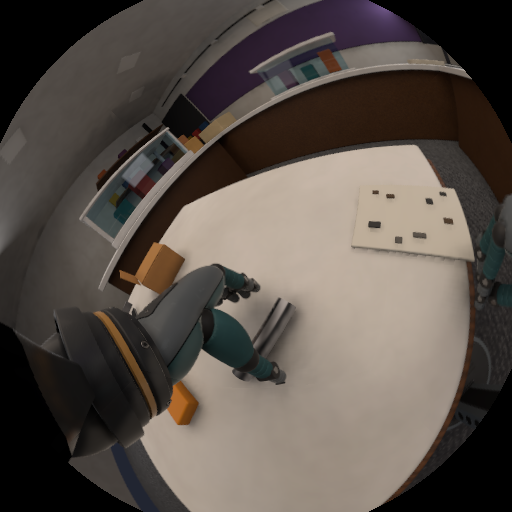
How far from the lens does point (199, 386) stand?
20.4 centimetres

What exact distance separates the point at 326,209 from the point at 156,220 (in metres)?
2.109

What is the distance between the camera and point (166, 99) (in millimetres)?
2714

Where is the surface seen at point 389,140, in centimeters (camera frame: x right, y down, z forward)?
(174.0, -150.6, 132.6)

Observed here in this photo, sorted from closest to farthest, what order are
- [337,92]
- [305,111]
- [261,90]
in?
[337,92]
[305,111]
[261,90]

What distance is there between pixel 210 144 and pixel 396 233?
2783mm

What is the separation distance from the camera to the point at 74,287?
7.709 feet

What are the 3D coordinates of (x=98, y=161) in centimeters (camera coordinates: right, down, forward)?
(-412.6, -247.5, 250.6)

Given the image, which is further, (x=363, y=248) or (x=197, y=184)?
(x=197, y=184)

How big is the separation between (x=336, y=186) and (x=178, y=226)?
69.4 centimetres

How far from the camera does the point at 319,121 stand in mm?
1622

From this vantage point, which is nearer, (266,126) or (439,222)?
(439,222)

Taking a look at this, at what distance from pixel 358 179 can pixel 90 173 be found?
17.395 feet

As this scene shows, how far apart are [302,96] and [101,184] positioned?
14.370 ft

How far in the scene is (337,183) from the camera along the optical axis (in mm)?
276

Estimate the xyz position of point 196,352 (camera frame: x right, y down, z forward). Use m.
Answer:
(-0.030, 0.049, 0.073)

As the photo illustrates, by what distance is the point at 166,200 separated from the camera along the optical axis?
6.216 ft

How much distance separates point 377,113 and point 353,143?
1.962 ft

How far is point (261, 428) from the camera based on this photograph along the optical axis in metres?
0.124

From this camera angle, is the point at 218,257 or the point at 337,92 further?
the point at 337,92

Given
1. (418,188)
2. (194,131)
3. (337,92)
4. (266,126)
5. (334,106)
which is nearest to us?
(418,188)

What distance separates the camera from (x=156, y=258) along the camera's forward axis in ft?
1.325

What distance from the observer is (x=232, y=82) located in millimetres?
2189
